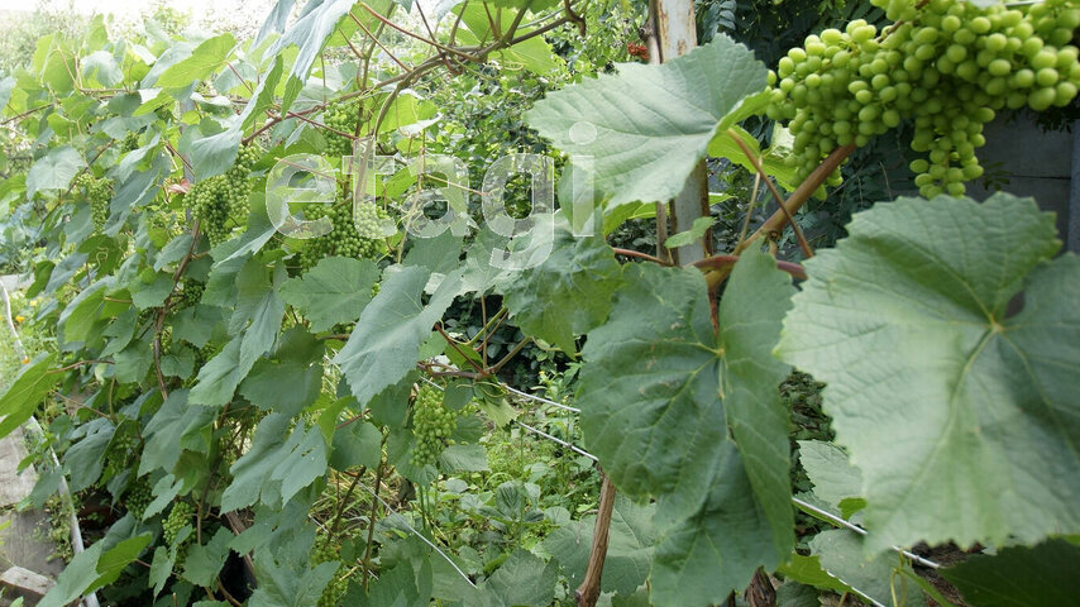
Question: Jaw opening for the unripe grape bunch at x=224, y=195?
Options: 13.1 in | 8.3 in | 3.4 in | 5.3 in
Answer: 3.4 in

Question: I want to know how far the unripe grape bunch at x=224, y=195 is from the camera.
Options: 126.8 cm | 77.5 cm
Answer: 126.8 cm

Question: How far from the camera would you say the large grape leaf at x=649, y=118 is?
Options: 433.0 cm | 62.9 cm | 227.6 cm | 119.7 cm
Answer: 62.9 cm

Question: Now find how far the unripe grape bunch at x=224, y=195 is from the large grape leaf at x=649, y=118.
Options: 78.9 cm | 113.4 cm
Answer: 78.9 cm

